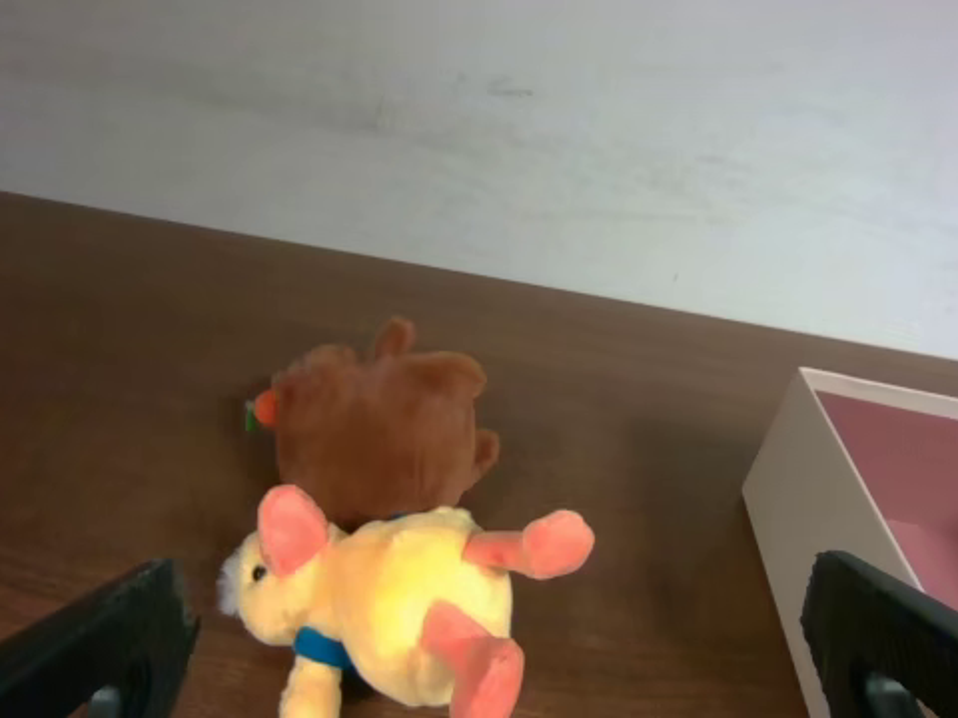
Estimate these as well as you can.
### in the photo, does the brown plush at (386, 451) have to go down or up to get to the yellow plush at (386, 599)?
Down.

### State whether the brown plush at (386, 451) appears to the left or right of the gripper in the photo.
Left.

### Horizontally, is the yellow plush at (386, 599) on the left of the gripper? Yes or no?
Yes.

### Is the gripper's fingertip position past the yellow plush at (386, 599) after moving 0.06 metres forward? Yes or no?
No.

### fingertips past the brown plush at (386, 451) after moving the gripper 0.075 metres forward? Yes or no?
No.

